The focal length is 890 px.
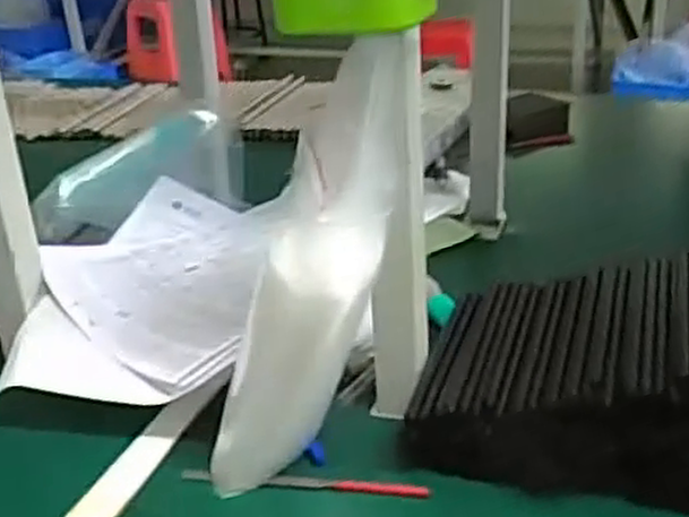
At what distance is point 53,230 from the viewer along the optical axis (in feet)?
3.114

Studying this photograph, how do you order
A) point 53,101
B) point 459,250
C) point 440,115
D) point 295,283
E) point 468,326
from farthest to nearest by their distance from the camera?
point 53,101, point 440,115, point 459,250, point 468,326, point 295,283

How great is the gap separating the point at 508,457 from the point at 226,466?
175mm

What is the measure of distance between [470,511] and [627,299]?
185mm

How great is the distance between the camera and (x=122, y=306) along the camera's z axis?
2.301ft

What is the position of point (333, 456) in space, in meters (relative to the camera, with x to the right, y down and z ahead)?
(-0.008, 0.139, 0.624)

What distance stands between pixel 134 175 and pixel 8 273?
289 millimetres

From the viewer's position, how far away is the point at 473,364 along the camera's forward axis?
1.947ft

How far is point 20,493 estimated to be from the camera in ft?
2.458

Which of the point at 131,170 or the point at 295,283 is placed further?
the point at 131,170

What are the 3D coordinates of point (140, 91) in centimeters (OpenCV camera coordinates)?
(-32.1, -26.5, 143.4)

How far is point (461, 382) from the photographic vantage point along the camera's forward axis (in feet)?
1.892

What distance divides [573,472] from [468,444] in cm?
6.8

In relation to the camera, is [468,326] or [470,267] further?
[470,267]

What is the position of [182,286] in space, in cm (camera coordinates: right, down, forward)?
(-13.0, 2.3, 72.8)

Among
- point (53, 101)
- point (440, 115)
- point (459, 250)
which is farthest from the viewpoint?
point (53, 101)

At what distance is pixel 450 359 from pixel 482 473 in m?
0.091

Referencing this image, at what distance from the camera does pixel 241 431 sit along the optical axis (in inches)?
21.48

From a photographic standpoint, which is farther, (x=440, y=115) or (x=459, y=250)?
(x=440, y=115)

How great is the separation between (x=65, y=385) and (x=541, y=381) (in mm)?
326

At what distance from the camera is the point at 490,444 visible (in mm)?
540

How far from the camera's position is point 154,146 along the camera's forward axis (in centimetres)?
93.7

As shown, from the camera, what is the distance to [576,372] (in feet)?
1.771
